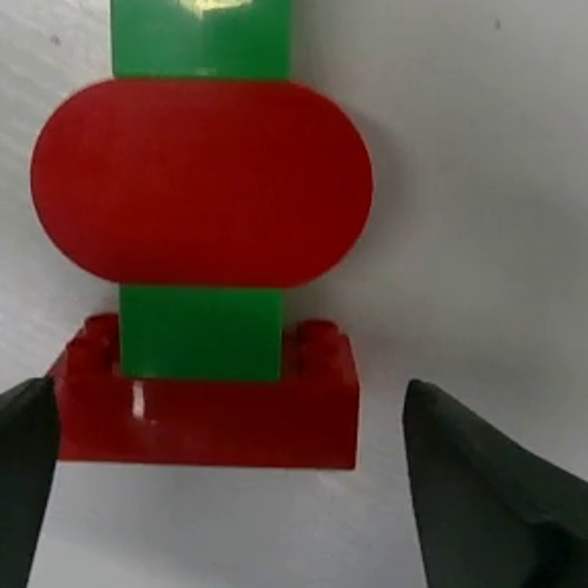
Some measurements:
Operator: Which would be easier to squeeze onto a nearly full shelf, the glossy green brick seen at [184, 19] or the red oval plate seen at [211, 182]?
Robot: the glossy green brick
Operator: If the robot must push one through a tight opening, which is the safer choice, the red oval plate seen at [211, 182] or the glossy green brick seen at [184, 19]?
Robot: the glossy green brick
